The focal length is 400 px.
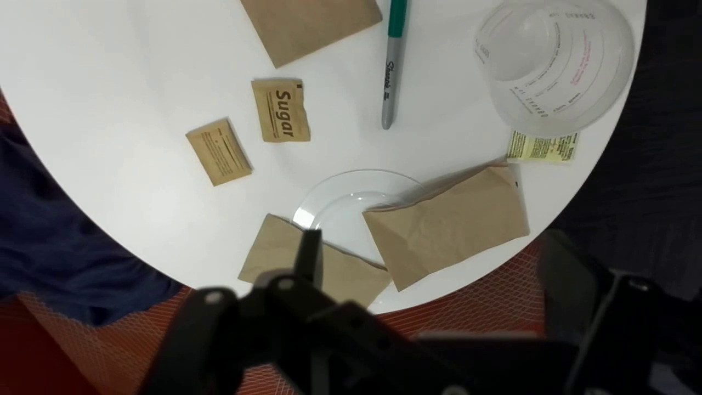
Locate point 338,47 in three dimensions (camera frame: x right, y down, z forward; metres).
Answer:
(-0.014, -0.137, 0.365)

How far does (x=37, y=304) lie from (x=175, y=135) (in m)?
0.81

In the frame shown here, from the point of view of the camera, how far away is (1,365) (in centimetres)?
88.9

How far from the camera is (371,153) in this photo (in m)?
0.42

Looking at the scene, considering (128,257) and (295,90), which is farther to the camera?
(128,257)

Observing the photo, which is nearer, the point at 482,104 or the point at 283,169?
the point at 482,104

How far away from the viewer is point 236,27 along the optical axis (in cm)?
35.8

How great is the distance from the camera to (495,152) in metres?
0.41

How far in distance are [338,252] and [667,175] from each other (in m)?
1.24

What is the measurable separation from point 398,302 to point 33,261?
0.72 m

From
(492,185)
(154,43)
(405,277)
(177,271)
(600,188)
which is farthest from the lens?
(600,188)

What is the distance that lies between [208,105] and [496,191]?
30.5cm

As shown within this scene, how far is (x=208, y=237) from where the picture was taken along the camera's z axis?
474 mm

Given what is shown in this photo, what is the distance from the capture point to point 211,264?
0.49 m

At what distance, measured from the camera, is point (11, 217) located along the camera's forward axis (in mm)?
722

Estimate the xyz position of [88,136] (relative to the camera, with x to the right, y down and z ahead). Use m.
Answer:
(-0.274, -0.064, 0.416)

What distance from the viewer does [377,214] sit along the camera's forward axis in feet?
1.41

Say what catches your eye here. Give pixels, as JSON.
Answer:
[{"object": "clear cup", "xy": [553, 71]}]
